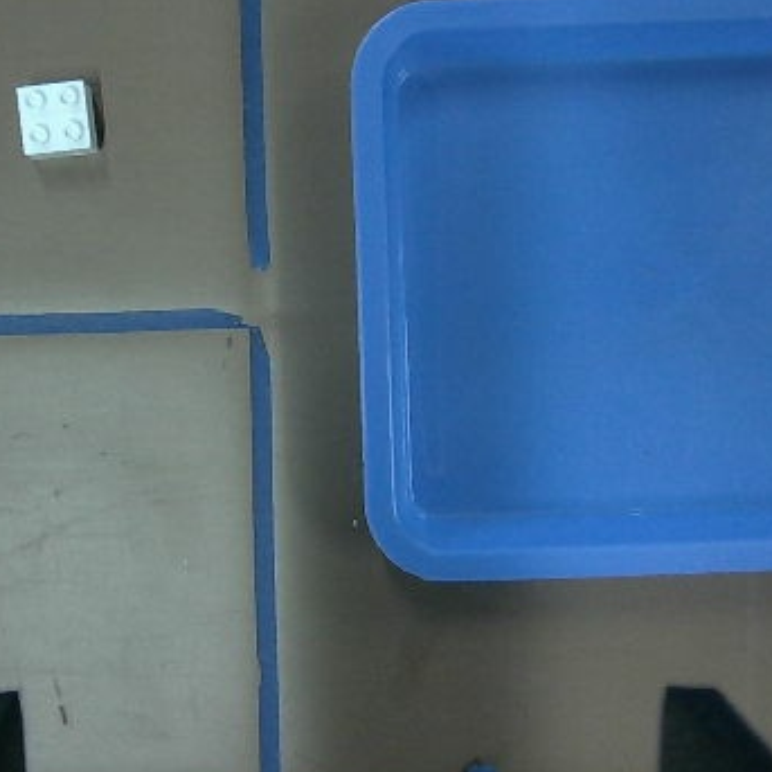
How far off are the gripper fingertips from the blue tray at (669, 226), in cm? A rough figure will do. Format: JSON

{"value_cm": 40}

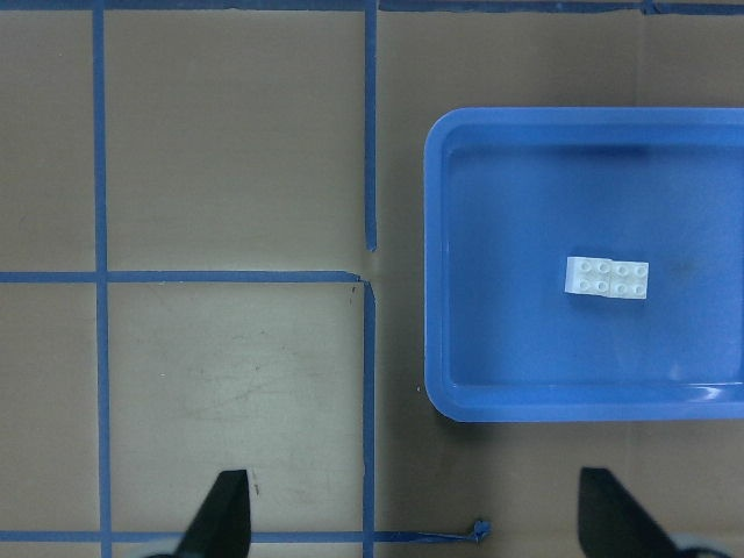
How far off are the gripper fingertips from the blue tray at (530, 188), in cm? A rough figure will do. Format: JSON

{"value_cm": 37}

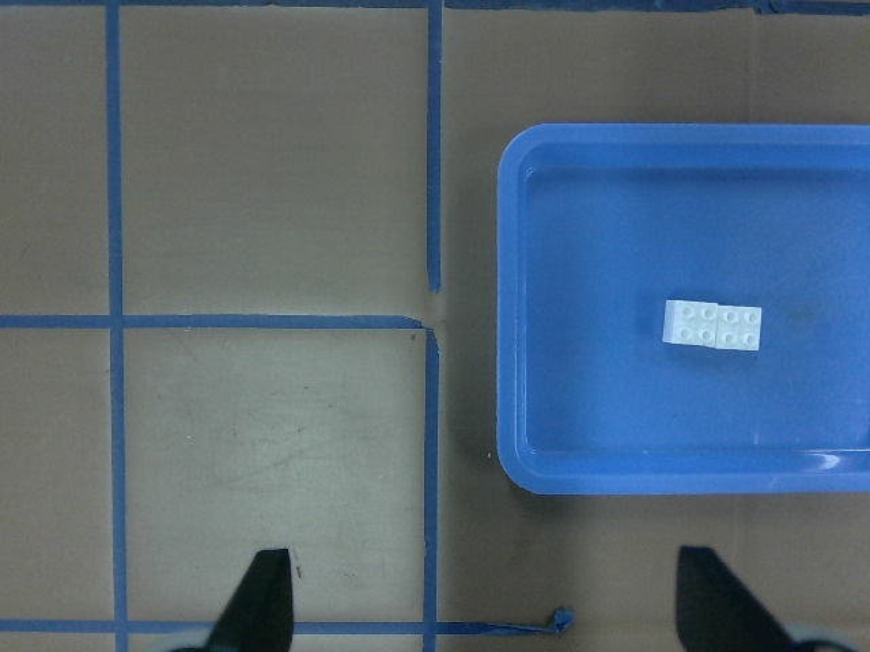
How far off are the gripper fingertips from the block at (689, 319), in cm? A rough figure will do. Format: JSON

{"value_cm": 35}

